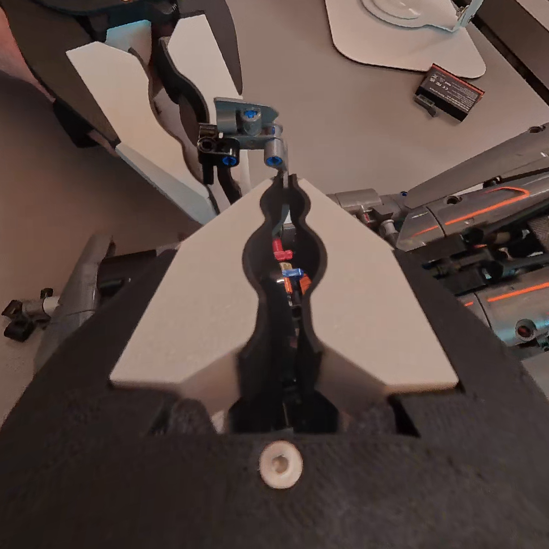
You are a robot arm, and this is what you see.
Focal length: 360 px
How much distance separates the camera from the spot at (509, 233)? Approx. 6.2 inches.
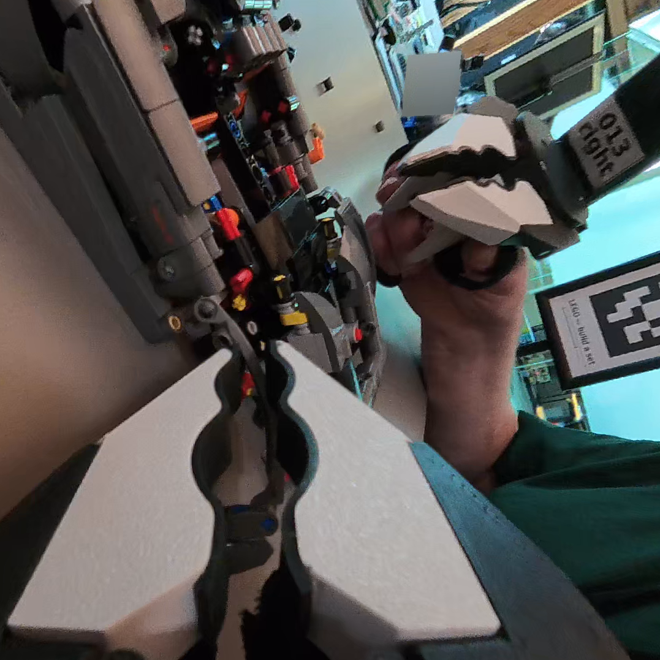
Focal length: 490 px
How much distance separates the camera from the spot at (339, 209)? Approx. 9.1 inches.
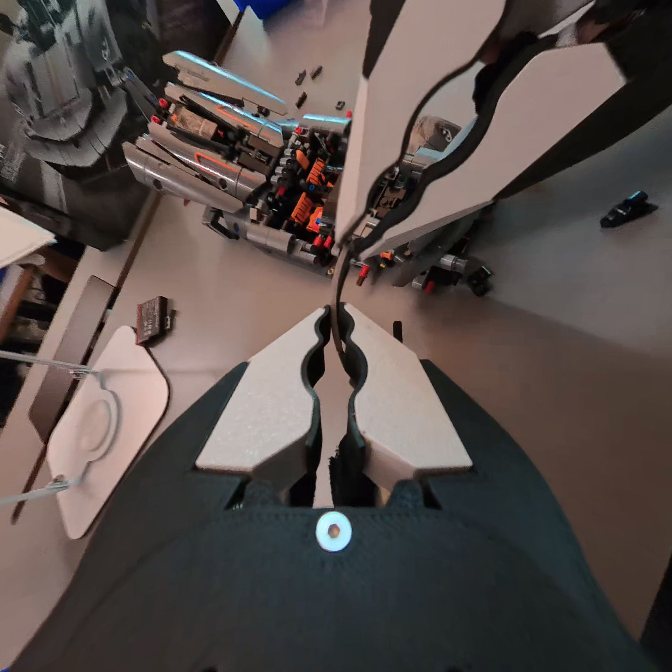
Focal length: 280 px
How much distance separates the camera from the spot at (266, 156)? Approx. 9.1 inches.
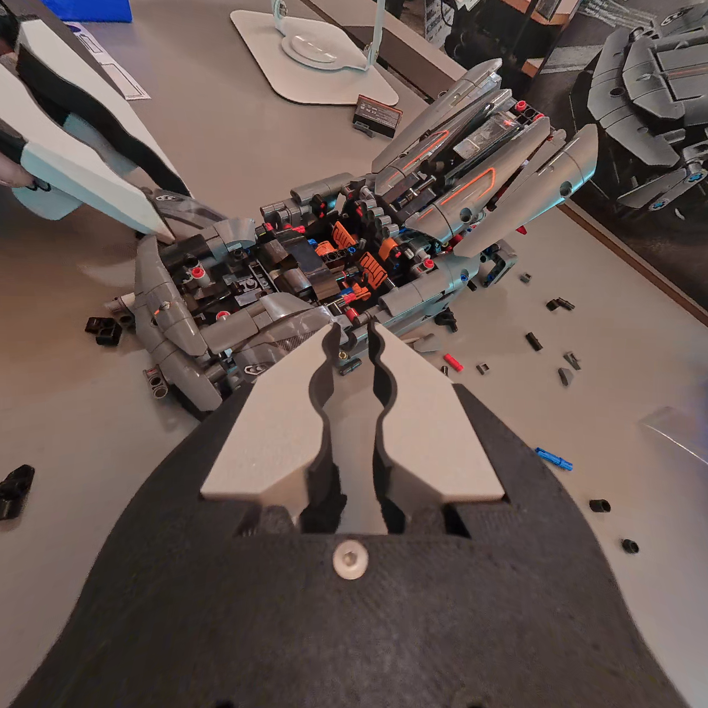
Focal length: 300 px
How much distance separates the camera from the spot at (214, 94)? Approx. 12.2 inches.
